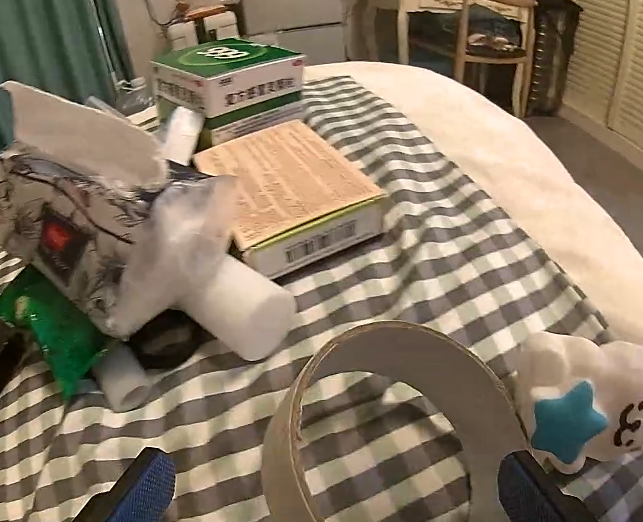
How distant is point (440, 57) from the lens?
150.9 centimetres

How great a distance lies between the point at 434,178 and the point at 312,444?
6.94 inches

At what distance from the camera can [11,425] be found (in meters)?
0.142

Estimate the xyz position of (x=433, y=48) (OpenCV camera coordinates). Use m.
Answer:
(0.452, -0.925, 1.459)

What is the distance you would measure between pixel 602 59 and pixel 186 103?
84.55 inches

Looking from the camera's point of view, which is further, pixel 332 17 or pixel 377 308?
pixel 332 17

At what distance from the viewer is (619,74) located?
1.376 metres

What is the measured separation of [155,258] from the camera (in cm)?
13.1

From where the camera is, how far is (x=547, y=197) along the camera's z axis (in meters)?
0.223

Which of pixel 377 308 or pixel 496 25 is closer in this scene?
pixel 377 308

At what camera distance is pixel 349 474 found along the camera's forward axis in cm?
11.6

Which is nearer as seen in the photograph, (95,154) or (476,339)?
(95,154)

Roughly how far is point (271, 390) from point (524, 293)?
0.121 m

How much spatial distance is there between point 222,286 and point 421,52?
1788 mm

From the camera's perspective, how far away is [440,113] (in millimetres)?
310

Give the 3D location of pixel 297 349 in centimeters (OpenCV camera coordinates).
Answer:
(-1.0, 3.6, 15.6)

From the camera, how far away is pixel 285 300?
0.155 meters

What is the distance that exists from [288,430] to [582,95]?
232.1 centimetres

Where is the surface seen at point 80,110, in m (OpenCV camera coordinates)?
(-0.082, -0.056, 0.111)

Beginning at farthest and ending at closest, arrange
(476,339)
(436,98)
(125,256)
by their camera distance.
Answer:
(436,98) → (476,339) → (125,256)

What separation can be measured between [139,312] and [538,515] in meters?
0.143

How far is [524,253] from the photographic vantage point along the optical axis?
0.182 m

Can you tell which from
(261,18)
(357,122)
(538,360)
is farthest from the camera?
(261,18)
